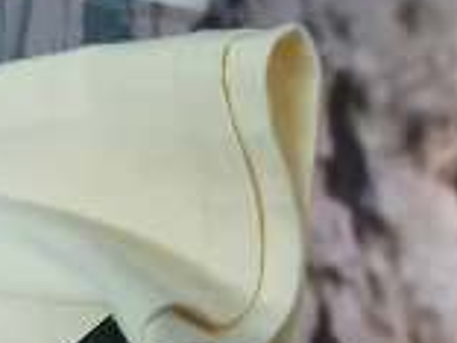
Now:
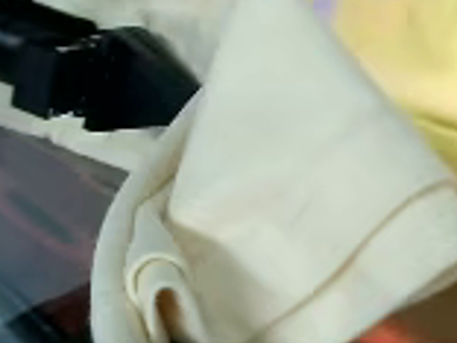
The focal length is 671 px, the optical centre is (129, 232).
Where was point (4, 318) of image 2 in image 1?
out of view
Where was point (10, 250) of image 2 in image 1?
out of view
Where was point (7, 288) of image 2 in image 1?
out of view
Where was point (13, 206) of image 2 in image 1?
out of view
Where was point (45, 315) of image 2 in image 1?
out of view
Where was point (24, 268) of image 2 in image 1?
out of view
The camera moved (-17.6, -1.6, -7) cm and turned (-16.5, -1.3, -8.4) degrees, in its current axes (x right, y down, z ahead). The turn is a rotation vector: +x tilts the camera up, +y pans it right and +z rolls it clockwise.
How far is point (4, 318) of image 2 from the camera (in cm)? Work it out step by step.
Same point in image 1: out of view, so can't triangulate
Depth by eye: about 73.7 cm
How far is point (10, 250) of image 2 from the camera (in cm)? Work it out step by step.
Same point in image 1: out of view, so can't triangulate
Depth by eye: about 74.7 cm
